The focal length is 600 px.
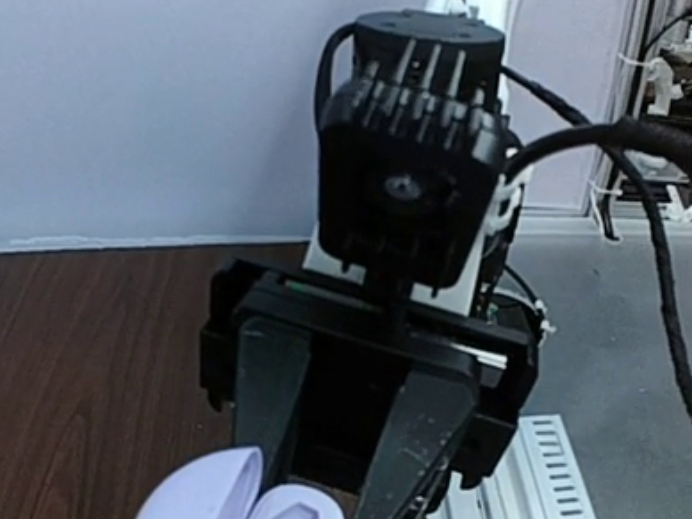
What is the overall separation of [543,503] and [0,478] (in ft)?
1.40

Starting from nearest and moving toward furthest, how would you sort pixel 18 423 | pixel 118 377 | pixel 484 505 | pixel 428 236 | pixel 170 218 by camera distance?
pixel 428 236, pixel 484 505, pixel 18 423, pixel 118 377, pixel 170 218

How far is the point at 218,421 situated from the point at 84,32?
44.1 cm

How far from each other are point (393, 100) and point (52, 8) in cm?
61.7

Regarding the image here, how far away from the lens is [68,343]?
53.9 cm

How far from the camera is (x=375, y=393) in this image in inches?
6.59

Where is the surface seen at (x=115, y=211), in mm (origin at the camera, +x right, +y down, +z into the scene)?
(-289, -62, 713)

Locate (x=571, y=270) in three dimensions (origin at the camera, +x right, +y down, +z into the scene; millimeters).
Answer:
(255, 10, 646)

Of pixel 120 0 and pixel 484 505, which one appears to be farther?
pixel 120 0

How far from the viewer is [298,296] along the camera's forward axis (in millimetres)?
170

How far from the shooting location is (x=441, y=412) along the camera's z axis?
14.6 centimetres

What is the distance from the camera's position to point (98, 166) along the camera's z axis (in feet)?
2.23

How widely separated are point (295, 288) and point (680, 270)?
0.64 metres

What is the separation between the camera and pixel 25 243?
702mm

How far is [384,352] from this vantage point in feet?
0.52

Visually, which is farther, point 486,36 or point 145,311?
point 145,311

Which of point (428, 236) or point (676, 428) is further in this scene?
point (676, 428)

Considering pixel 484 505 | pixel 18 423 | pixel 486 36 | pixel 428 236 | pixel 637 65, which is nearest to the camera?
pixel 428 236

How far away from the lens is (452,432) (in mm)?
143

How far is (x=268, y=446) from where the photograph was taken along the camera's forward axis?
5.32 inches

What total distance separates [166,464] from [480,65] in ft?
1.23

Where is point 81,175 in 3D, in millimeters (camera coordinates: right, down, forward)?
(-323, -105, 682)

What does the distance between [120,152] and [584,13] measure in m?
0.56
